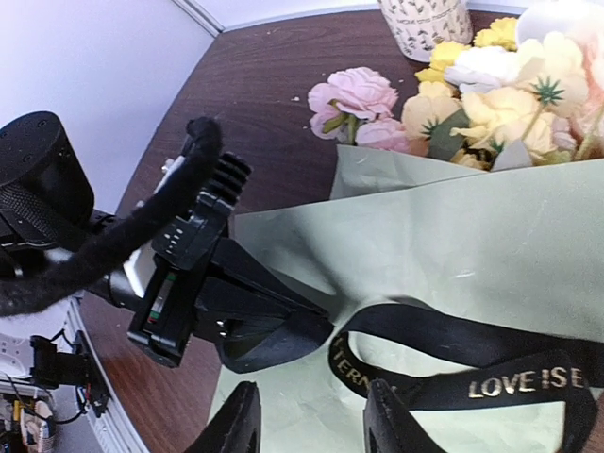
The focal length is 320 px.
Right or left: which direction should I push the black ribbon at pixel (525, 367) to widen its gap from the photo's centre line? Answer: right
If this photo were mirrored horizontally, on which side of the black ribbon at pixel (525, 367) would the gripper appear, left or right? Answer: right
